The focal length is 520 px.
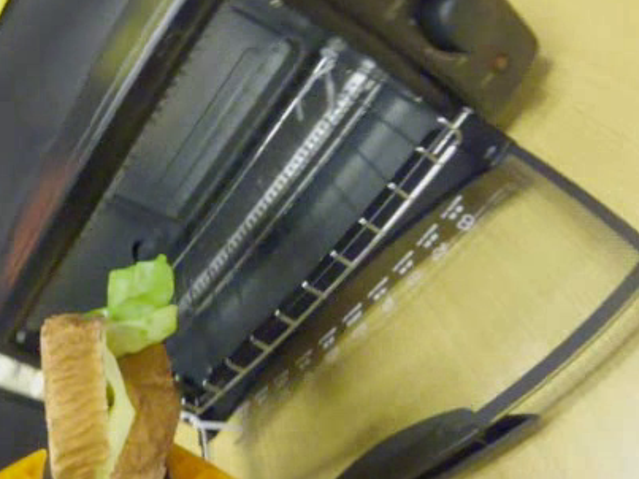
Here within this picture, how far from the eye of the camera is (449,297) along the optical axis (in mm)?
298

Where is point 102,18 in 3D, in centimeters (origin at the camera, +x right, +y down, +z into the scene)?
(-26.6, -35.6, 60.9)

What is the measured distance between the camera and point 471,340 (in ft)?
0.89

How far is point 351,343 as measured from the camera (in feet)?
1.11

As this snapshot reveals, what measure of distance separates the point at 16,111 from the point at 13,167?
0.10 metres

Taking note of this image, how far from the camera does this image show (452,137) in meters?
0.28

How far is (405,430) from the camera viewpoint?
0.26 meters

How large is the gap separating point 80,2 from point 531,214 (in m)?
0.64

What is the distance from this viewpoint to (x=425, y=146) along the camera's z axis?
0.29 metres

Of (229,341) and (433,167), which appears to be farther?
(229,341)

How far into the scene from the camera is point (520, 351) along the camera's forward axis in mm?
243

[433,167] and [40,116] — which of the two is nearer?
[433,167]

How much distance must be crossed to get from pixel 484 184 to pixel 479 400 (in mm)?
142

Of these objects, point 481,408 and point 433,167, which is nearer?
point 481,408

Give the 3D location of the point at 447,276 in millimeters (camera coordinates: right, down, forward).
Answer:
(79, 24, 305)

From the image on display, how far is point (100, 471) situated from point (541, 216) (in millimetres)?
255

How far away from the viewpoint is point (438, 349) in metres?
0.28

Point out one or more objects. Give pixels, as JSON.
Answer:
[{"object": "wire rack", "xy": [329, 210]}, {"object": "black toaster oven", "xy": [298, 130]}]
